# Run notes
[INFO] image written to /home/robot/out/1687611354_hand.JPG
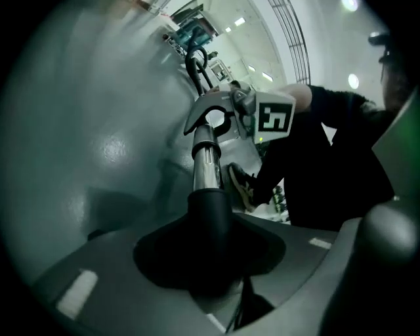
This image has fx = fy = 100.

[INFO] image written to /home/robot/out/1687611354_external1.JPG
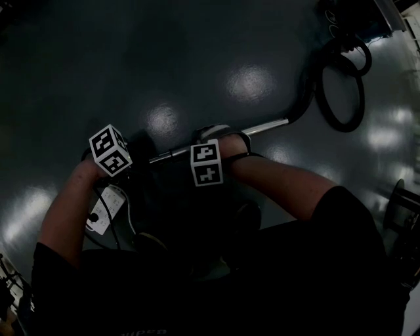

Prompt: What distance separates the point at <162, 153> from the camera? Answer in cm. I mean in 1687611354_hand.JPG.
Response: 22cm

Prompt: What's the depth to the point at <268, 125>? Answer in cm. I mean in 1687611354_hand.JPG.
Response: 14cm

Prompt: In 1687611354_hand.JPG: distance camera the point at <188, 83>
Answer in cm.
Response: 50cm

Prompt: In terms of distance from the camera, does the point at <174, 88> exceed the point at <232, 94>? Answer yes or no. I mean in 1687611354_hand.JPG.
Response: yes

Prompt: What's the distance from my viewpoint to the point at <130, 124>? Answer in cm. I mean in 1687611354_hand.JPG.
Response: 16cm

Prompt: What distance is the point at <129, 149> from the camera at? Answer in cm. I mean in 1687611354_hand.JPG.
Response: 15cm

